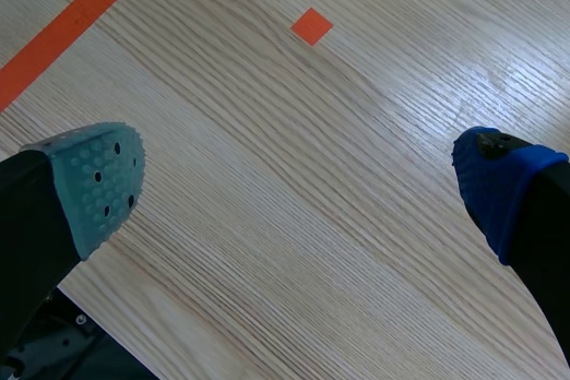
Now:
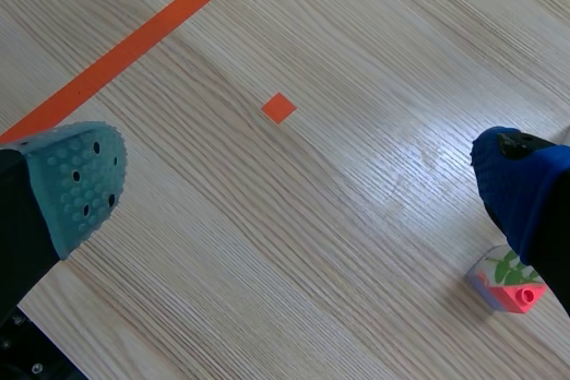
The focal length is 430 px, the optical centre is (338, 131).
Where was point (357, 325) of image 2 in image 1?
[419, 278]
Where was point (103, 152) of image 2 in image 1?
on the gripper
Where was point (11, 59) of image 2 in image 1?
out of view
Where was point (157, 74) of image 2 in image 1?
out of view
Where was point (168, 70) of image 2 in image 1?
out of view
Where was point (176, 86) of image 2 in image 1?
[188, 7]
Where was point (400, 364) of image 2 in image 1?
[471, 320]
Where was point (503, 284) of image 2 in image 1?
out of view
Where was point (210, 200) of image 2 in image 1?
[238, 139]
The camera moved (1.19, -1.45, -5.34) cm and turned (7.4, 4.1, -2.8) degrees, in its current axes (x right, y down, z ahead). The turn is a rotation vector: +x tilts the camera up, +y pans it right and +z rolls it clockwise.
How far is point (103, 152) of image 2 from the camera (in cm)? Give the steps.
Match in image 1: it moves with the camera, so can't triangulate
Depth ≈ 9.9 cm
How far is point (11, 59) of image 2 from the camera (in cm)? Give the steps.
Match in image 1: out of view, so can't triangulate
Depth ≈ 31.3 cm
